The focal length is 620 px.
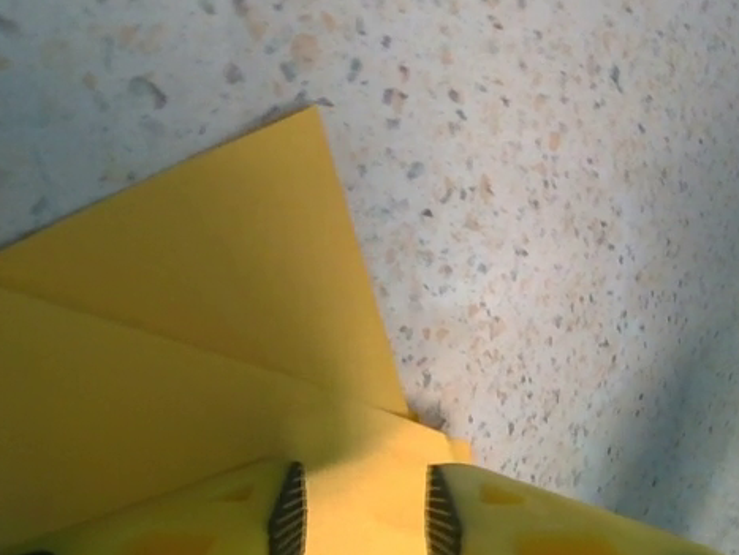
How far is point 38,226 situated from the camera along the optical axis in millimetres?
64

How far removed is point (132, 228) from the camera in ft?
0.232

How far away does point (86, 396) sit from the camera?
0.071 m

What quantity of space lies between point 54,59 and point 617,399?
0.166 m

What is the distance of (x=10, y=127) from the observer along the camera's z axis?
6.1 cm

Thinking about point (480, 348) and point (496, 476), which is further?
point (480, 348)

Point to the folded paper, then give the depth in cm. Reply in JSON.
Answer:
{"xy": [168, 361], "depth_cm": 7.7}

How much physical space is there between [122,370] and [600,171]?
0.379 feet

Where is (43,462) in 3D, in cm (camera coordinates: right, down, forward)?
(-3.7, 2.1, 6.9)

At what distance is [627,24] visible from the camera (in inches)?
5.48

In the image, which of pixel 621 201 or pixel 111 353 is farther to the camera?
pixel 621 201

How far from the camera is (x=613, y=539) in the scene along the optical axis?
6.7cm

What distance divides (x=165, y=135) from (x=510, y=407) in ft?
0.321

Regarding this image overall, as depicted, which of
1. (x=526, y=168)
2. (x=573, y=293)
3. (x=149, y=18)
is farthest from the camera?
(x=573, y=293)

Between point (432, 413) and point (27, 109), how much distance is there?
0.282 feet

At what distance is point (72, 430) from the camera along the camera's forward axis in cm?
7.1

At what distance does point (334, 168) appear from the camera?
0.295 ft

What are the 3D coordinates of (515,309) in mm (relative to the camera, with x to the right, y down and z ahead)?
(31, 7, 131)
